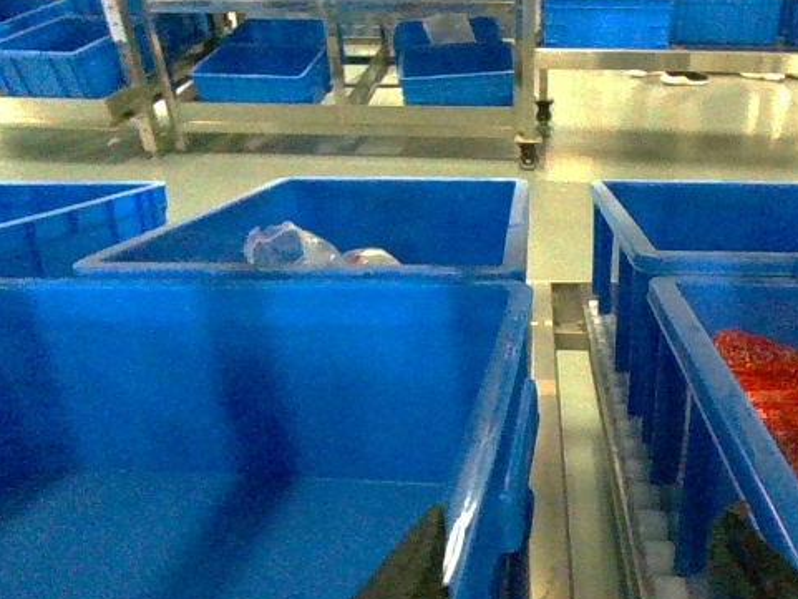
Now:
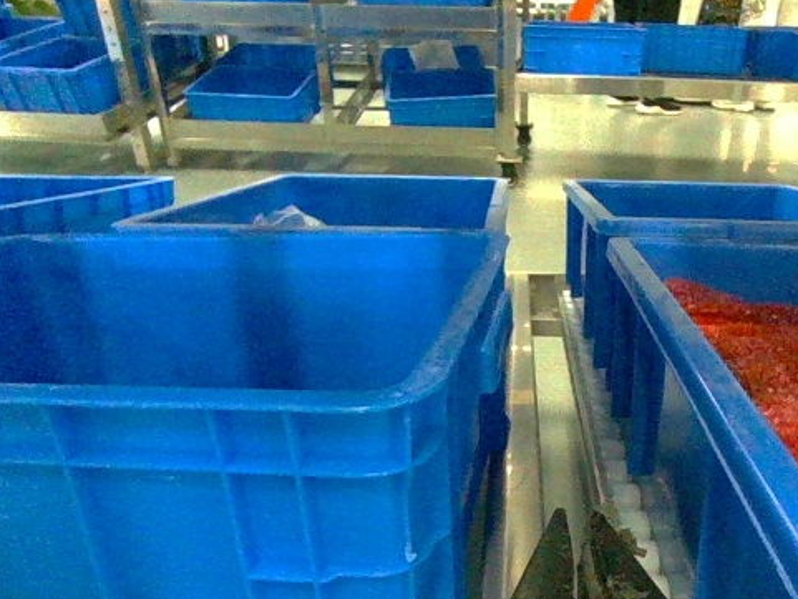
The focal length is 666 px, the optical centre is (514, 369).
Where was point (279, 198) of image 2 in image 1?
[278, 207]
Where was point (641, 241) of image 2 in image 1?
[687, 282]
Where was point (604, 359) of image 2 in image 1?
[642, 405]
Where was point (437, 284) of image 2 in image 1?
[447, 339]
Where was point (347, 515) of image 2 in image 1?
out of view
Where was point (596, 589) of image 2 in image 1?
on the gripper
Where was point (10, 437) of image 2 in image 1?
out of view
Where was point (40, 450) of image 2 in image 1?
out of view
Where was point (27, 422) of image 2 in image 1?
out of view
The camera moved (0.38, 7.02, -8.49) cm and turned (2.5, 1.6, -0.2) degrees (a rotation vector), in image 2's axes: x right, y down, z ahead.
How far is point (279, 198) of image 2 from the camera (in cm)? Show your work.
In image 1: (278, 207)
Lens distortion: small
Corrected for the turn = (278, 207) rotated by (-2.5, -1.6, 0.2) degrees = (260, 235)
Shift in y = 235 - 198 = 37 px
Pixels from centre = 235 - 369 = -134 px
Depth = (focal length × move down - pixels from centre × move ahead) / shift = (666 × 7.02 - (-134) × (-8.49)) / 37 = (4675.32 - 1137.66) / 37 = 3537.66 / 37 = 95.6 cm
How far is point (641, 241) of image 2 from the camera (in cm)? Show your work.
In image 1: (687, 282)
Lens distortion: small
Corrected for the turn = (687, 282) rotated by (-2.5, -1.6, 0.2) degrees = (667, 312)
Shift in y = 312 - 241 = 71 px
Pixels from centre = 312 - 369 = -57 px
Depth = (focal length × move down - pixels from centre × move ahead) / shift = (666 × 7.02 - (-57) × (-8.49)) / 71 = (4675.32 - 483.93) / 71 = 4191.39 / 71 = 59.0 cm
